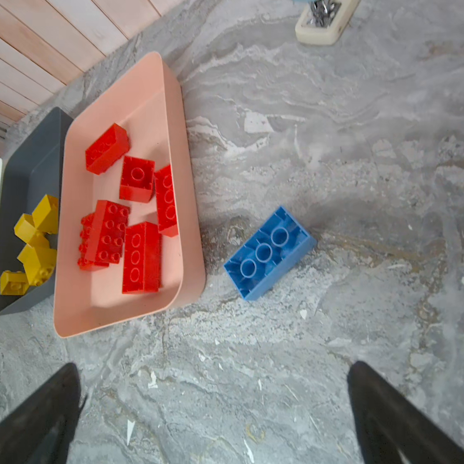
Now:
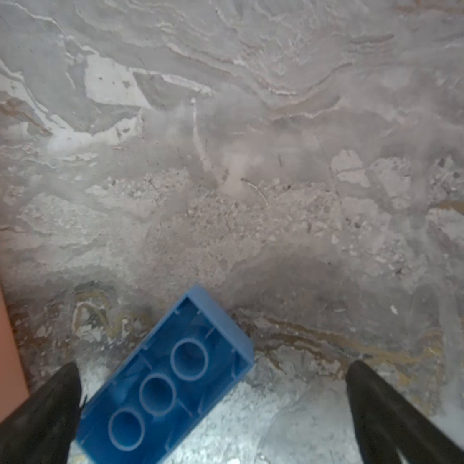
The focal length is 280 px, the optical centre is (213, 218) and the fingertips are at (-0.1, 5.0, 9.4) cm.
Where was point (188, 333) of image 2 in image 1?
[280, 224]
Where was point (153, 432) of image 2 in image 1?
[260, 269]
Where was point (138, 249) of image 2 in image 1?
[262, 199]
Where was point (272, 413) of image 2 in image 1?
[328, 285]
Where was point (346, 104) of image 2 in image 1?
[383, 115]
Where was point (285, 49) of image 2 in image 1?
[348, 92]
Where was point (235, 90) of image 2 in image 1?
[318, 117]
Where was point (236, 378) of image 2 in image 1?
[301, 243]
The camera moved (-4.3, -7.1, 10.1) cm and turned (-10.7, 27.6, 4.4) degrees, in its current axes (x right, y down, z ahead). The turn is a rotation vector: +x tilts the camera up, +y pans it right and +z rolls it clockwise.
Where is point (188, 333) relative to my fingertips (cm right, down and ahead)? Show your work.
Same point in image 1: (280, 224)
Lens distortion: small
Without the rotation = (280, 224) rotated by (10.7, -27.6, -4.4) degrees = (140, 170)
Disparity in y = 170 - 333 = -163 px
Pixels from centre = 170 - 218 = -48 px
Depth = (focal length * move down - pixels from centre * move ahead) / disparity = (280 * (-7.1) - (-48) * 10.1) / (-163) = (-1988 - (-484.8)) / (-163) = -1503.2 / (-163) = 9.2 cm
Right of the camera ≈ -0.8 cm
Down from the camera ≈ 3.5 cm
From the fingertips = (right, down, depth) - fingertips = (-0.8, 3.5, 9.2) - (-0.1, 5.0, 9.4) = (-0.7, -1.5, -0.2) cm
Between the fingers? maybe
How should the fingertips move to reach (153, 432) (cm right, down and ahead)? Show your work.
Same point in image 1: (260, 269)
Lens distortion: small
Without the rotation = (260, 269) rotated by (10.7, -27.6, -4.4) degrees = (124, 218)
Disparity in y = 218 - 432 = -214 px
Pixels from centre = 218 - 218 = 0 px
Depth = (focal length * move down - pixels from centre * move ahead) / disparity = (280 * (-7.1) - 0 * 10.1) / (-214) = (-1988 - 0) / (-214) = -1988 / (-214) = 9.3 cm
Right of the camera ≈ -2.0 cm
Down from the camera ≈ 6.7 cm
From the fingertips = (right, down, depth) - fingertips = (-2.0, 6.7, 9.3) - (-0.1, 5.0, 9.4) = (-1.9, 1.7, -0.1) cm
Between the fingers? maybe
